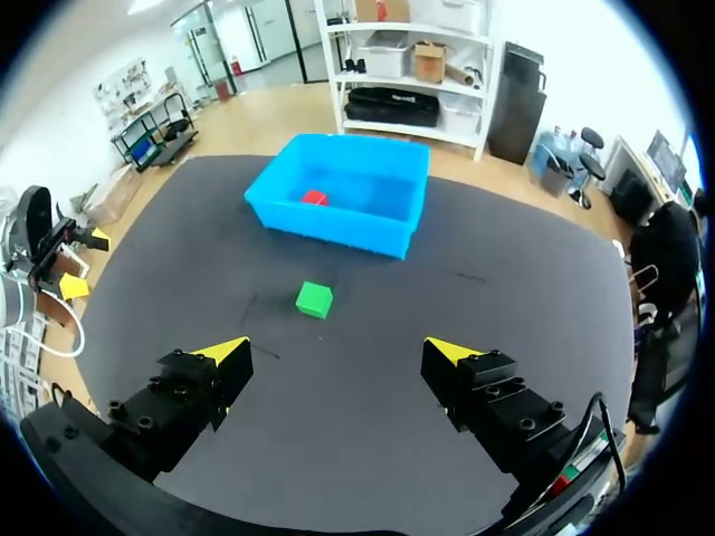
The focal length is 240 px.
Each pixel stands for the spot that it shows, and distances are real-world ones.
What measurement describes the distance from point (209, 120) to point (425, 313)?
3723mm

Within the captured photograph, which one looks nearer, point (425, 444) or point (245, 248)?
point (425, 444)

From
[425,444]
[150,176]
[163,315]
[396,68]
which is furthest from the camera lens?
[150,176]

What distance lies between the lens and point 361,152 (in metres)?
0.355

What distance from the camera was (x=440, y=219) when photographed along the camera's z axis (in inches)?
12.86

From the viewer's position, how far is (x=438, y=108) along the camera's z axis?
140.5 cm

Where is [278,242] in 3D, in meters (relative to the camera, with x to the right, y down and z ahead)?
(-0.098, -0.026, 0.341)

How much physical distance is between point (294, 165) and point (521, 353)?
0.437 metres

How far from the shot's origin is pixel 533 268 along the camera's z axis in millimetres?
264

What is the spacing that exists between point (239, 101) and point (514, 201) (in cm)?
388.8

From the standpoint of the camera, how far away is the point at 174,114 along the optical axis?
2.496 metres

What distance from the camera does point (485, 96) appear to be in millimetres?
1043

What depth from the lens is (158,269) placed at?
33.8 centimetres

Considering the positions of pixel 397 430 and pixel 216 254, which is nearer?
pixel 397 430

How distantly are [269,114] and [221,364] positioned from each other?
9.200 ft

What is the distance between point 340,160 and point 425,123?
1497 millimetres

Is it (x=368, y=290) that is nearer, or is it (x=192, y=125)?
(x=368, y=290)

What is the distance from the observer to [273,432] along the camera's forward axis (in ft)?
0.667

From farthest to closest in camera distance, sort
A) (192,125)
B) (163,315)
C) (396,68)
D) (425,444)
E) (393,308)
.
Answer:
1. (192,125)
2. (396,68)
3. (163,315)
4. (393,308)
5. (425,444)

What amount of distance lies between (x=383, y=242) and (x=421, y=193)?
0.076 metres

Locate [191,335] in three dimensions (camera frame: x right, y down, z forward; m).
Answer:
(-0.218, 0.107, 0.273)

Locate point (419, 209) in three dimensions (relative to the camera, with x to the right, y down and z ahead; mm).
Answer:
(84, -58, 256)

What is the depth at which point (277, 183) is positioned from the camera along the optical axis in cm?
34.7
